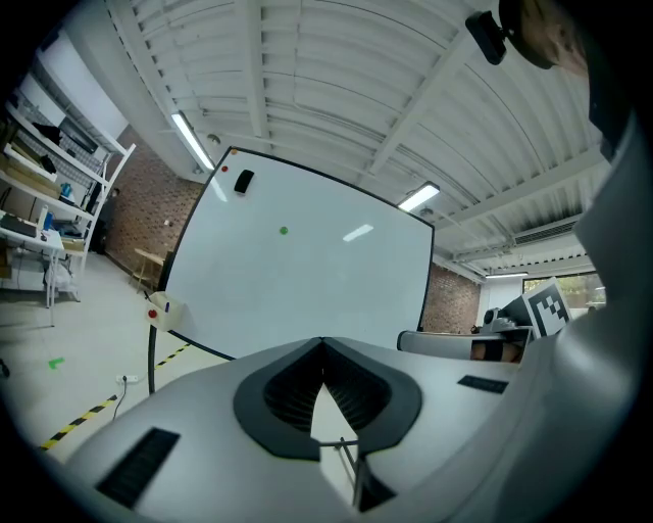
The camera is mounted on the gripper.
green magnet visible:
true
